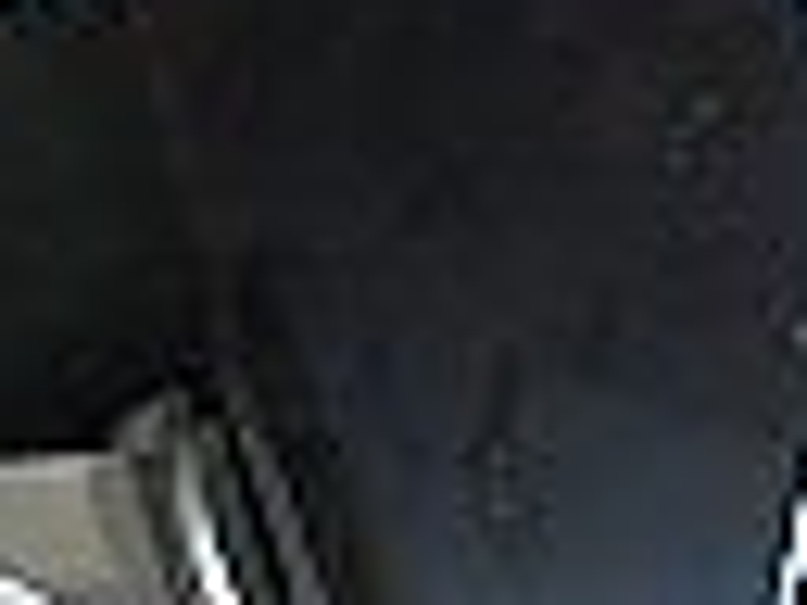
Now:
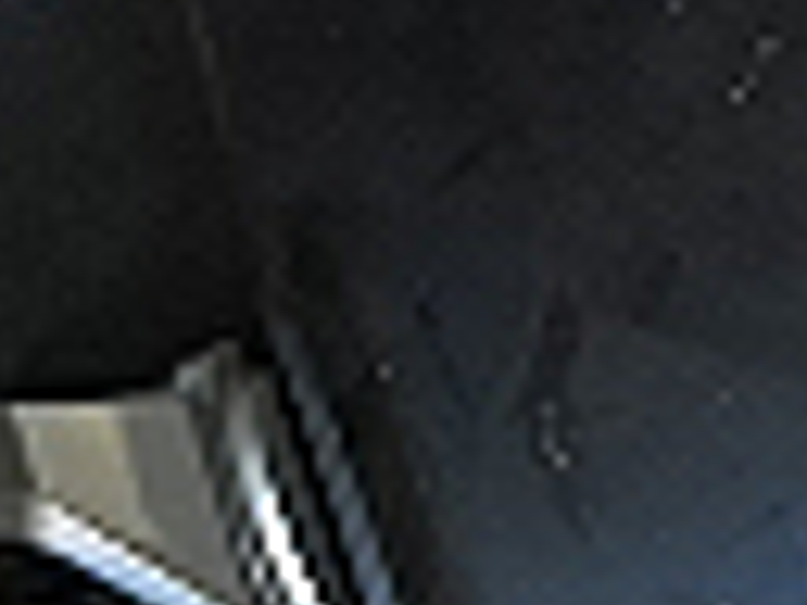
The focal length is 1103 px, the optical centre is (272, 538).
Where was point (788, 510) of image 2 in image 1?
[725, 560]
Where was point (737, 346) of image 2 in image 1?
[677, 401]
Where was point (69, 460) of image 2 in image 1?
[6, 522]
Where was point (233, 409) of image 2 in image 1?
[181, 460]
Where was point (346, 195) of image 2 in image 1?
[299, 244]
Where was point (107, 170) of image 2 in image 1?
[67, 212]
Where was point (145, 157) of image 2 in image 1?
[104, 200]
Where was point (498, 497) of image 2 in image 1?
[444, 546]
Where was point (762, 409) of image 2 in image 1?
[701, 463]
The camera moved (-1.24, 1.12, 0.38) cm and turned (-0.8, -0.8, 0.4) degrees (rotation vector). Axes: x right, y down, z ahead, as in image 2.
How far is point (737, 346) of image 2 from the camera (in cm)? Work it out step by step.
In image 1: (677, 401)
Lens distortion: small
Corrected for the turn = (677, 401) rotated by (0.8, 0.8, -0.4) degrees = (694, 382)
Disparity in x = 694 - 737 = -43 px
Pixels from centre = 694 - 272 = 422 px
Depth = (focal length × move right - pixels from centre × move ahead) / disparity = (1103 × (-1.24) - 422 × 0.38) / (-43) = (-1367.72 - 160.36) / (-43) = -1528.08 / (-43) = 35.5 cm
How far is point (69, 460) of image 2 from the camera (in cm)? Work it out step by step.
In image 1: (6, 522)
Lens distortion: small
Corrected for the turn = (6, 522) rotated by (0.8, 0.8, -0.4) degrees = (22, 508)
Disparity in y = 508 - 460 = 48 px
Pixels from centre = 508 - 538 = -30 px
Depth = (focal length × move down - pixels from centre × move ahead) / disparity = (1103 × 1.12 - (-30) × 0.38) / 48 = (1235.36 - (-11.4)) / 48 = 1246.76 / 48 = 26.0 cm
